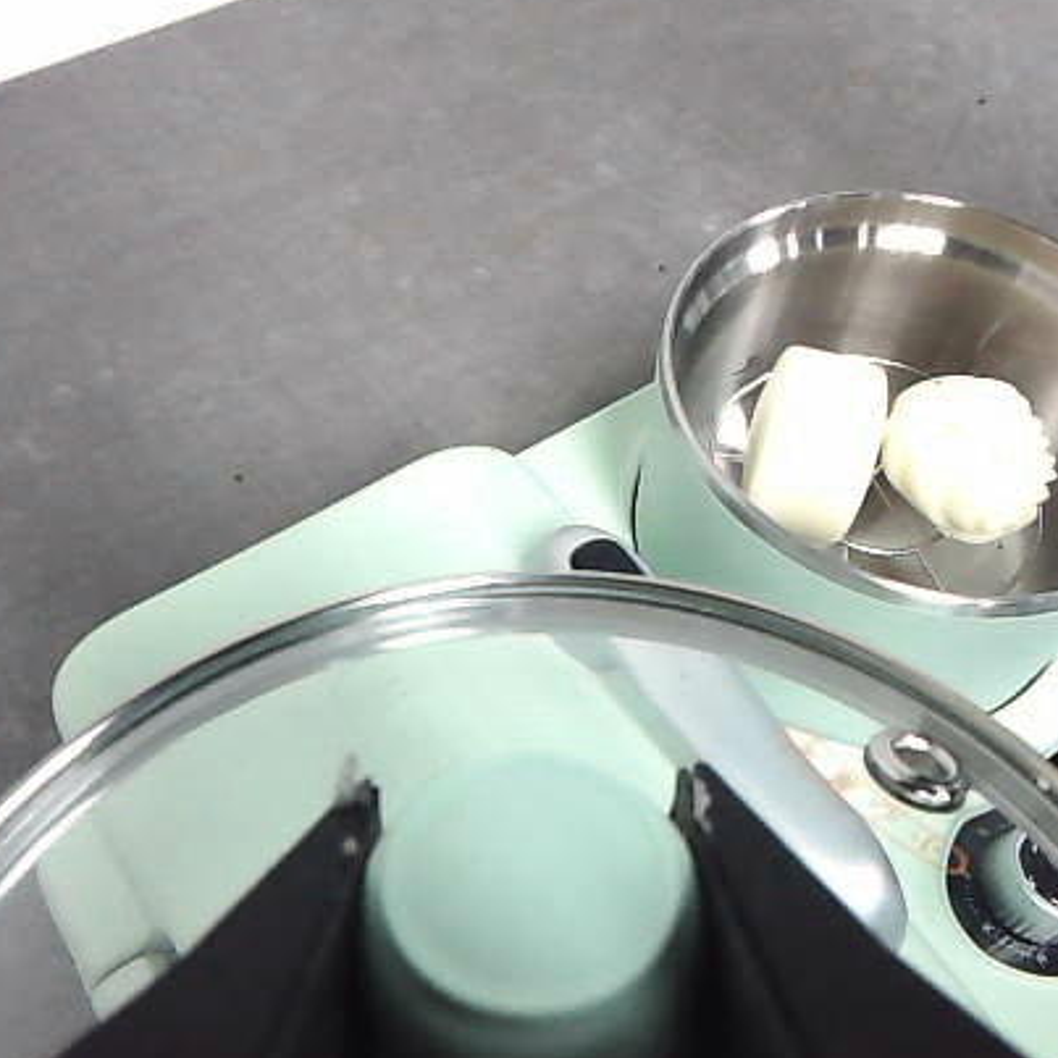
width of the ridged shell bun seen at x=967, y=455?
5.6 centimetres or so.

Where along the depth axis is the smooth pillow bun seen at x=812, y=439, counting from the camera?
About 36.5 centimetres from the camera.

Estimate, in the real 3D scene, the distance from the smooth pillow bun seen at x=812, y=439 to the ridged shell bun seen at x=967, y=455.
About 4.7 centimetres.

